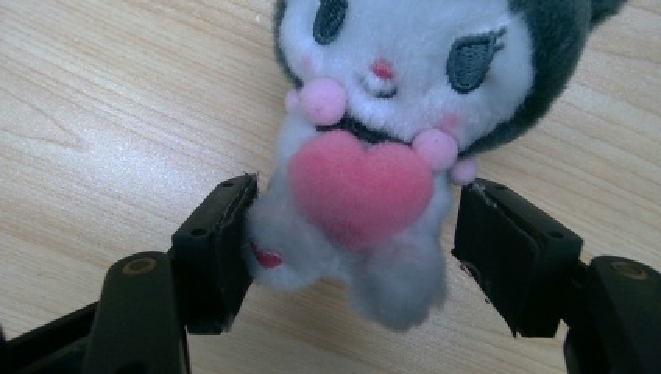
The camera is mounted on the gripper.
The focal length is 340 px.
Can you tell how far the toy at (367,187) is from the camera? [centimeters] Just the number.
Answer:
7.0
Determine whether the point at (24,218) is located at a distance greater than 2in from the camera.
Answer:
yes
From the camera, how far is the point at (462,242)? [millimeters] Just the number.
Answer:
94
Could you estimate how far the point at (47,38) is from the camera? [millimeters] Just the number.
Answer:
110
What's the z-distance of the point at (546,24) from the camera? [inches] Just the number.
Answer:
2.4
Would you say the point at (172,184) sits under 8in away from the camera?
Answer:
yes
